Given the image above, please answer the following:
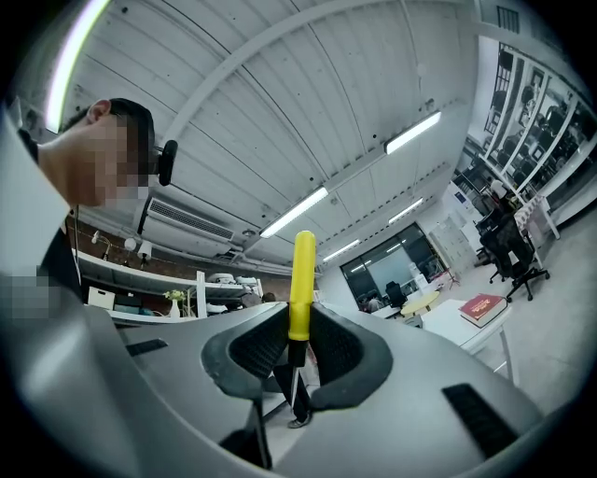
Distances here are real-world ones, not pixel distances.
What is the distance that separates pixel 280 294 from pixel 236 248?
1.792 metres

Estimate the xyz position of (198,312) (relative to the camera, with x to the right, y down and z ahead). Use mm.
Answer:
(-1121, 861, 1269)

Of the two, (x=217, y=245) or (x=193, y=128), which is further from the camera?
(x=217, y=245)

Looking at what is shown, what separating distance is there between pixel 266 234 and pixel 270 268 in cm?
146.1

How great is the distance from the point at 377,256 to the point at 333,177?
414.2cm

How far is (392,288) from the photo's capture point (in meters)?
4.029

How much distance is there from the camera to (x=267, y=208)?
2.362 meters

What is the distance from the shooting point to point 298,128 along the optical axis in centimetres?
142.7

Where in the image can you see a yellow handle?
(301,286)

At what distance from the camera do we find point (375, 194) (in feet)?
9.775

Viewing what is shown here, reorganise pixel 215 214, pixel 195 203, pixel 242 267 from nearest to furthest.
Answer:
pixel 195 203 < pixel 215 214 < pixel 242 267

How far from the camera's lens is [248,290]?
1.974 meters

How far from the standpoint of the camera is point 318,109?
1293mm

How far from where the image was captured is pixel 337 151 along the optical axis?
1832 mm

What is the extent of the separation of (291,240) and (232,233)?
1.590 metres

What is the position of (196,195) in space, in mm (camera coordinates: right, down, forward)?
(-1431, -555, 1690)

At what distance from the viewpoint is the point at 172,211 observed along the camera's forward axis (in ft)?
4.781

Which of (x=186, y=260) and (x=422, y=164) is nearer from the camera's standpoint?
(x=186, y=260)
